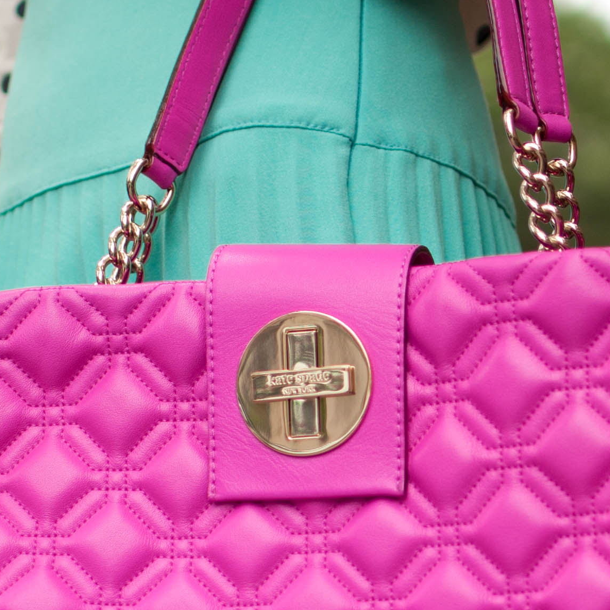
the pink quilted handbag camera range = 110.5 centimeters.
